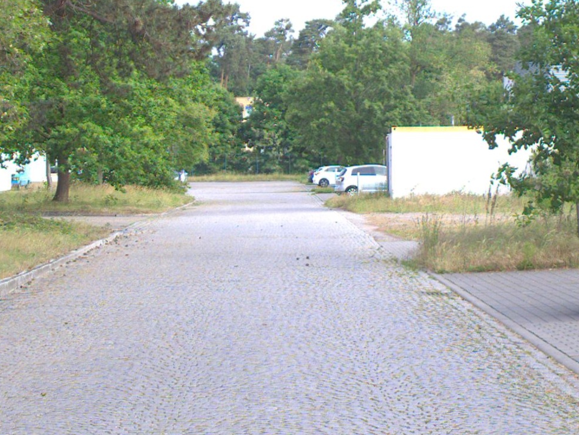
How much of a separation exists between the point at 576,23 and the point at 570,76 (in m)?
1.07

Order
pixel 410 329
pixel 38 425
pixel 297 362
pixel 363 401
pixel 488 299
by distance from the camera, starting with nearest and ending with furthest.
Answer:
pixel 38 425
pixel 363 401
pixel 297 362
pixel 410 329
pixel 488 299

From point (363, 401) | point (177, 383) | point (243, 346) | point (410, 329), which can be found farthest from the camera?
point (410, 329)

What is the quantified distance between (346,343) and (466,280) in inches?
450

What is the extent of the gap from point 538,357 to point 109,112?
51304mm

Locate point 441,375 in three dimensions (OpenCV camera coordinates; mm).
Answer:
(1160, 1196, 15685)

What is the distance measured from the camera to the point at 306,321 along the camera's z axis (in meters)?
20.8

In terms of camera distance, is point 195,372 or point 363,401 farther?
point 195,372

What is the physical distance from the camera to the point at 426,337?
1924 centimetres

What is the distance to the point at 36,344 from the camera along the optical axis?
18.4 metres

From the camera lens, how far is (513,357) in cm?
1785

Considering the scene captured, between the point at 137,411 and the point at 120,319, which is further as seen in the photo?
the point at 120,319

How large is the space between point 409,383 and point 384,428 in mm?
2611

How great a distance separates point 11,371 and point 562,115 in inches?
692

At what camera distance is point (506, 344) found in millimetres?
19025

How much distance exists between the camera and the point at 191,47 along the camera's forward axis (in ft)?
158

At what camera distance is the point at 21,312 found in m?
23.0

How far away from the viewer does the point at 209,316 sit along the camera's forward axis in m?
21.3

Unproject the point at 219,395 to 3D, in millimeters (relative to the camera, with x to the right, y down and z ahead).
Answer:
(-478, 1205, 14024)

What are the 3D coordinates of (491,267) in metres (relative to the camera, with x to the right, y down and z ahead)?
(3.09, 0.76, 31.45)

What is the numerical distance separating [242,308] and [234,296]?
2.24 m

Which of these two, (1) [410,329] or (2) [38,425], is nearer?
(2) [38,425]

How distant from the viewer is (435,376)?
15.6 m
